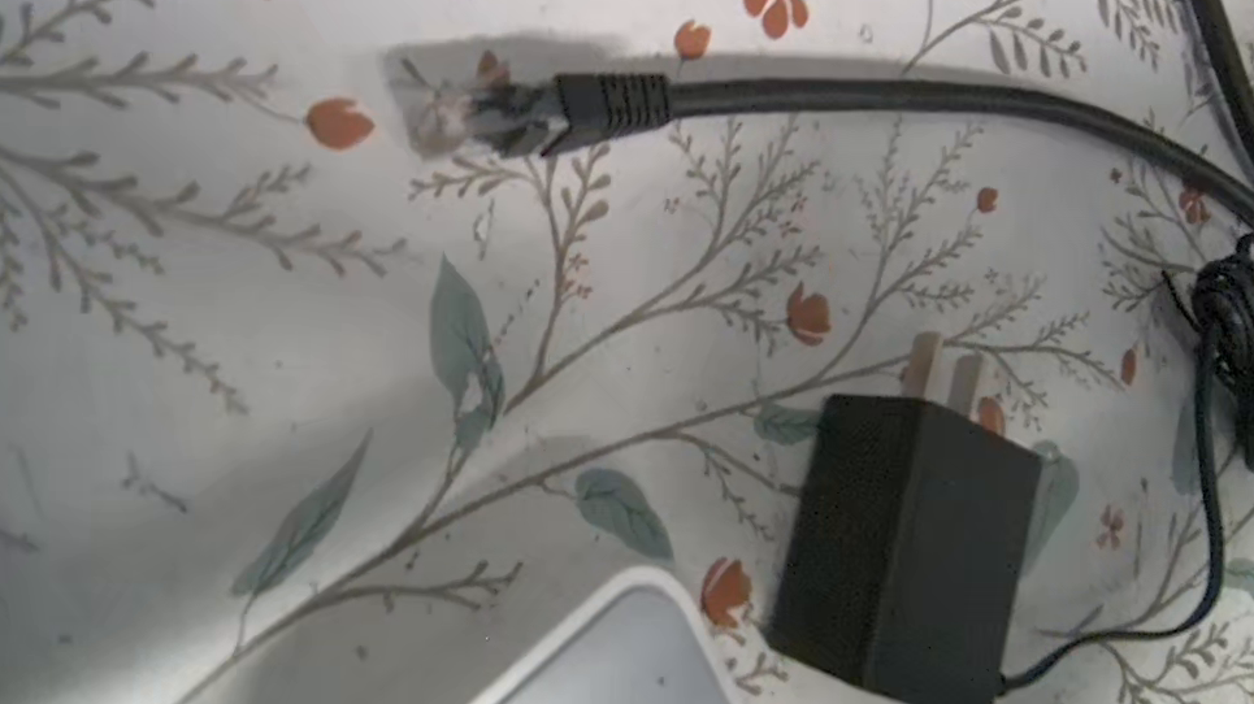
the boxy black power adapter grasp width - 4.1 centimetres
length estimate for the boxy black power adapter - 6.5 centimetres
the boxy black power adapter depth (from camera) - 15.3 centimetres
